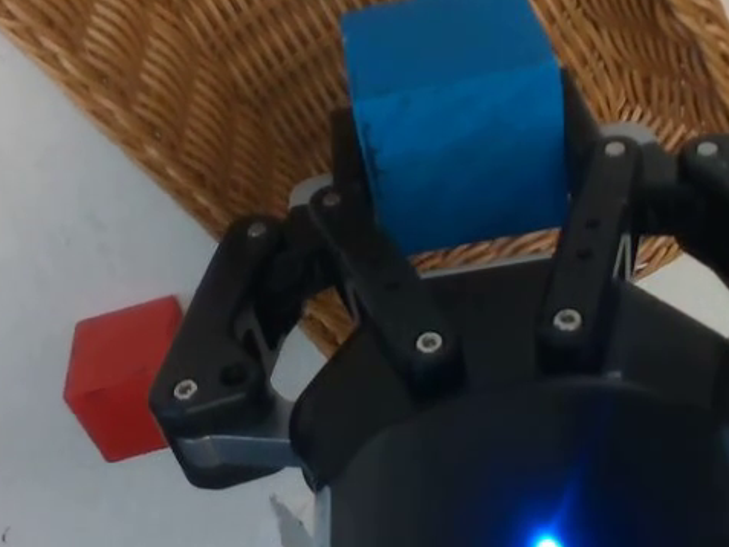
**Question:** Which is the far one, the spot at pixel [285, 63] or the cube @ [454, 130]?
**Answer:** the spot at pixel [285, 63]

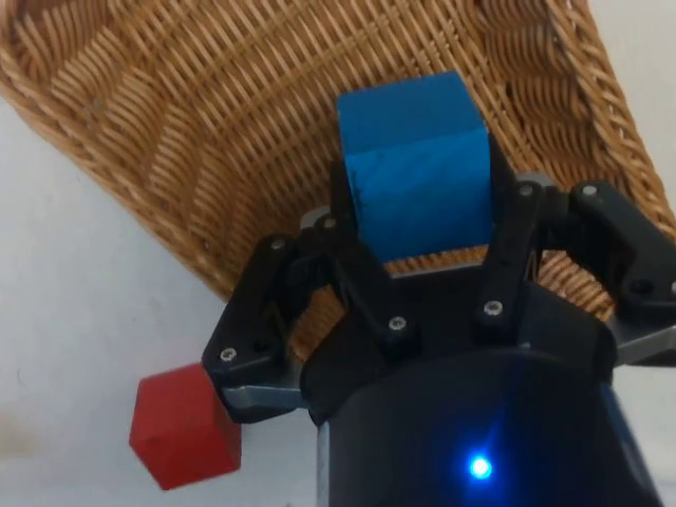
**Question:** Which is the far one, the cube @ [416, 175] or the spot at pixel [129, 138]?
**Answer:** the spot at pixel [129, 138]

